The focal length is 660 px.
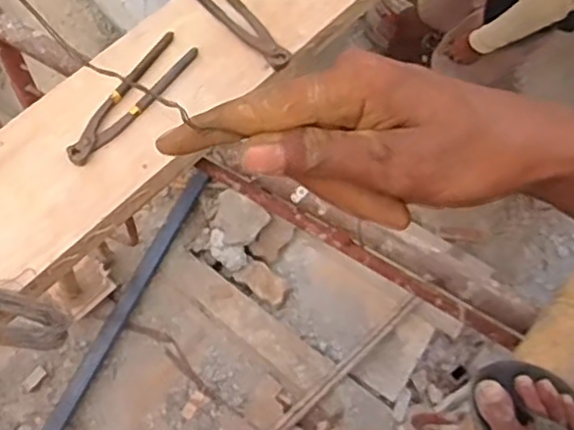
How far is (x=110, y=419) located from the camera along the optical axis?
2.594 m

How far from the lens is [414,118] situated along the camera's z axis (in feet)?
0.971

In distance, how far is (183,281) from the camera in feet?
9.008

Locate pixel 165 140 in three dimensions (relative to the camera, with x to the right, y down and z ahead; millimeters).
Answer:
(-57, -34, 302)

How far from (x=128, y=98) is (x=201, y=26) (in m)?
0.158

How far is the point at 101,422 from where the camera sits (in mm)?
2582

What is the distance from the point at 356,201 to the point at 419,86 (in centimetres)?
6.3

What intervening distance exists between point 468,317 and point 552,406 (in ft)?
0.806

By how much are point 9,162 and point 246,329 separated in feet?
6.654

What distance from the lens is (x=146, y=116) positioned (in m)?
0.822

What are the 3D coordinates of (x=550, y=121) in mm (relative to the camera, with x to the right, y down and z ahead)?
(112, -44, 318)

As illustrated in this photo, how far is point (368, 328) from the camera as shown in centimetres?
283.1

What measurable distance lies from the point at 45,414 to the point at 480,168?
2.647 meters

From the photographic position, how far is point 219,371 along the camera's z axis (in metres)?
2.713

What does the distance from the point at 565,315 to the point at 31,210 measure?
2.054 feet

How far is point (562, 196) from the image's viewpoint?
34.6cm

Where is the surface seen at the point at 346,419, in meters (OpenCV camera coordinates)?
(0.188, 0.742, 2.707)

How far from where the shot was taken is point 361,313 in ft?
9.284
